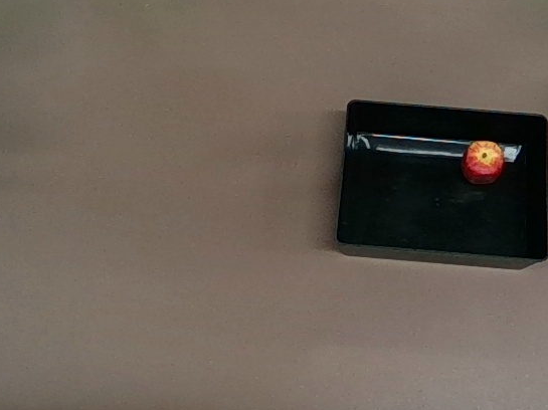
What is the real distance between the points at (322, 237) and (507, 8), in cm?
56.4
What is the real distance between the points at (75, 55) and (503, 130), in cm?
77.8
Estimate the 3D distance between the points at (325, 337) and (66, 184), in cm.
51.1
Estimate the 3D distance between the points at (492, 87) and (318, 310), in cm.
50.6
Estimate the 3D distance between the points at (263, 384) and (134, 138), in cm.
48.0
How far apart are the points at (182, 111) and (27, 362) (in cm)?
48.2
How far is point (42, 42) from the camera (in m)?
1.21
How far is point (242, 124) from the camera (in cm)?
115.7
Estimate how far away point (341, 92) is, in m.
1.18
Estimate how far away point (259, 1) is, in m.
1.23
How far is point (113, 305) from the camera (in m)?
1.05
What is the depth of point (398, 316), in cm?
105.0
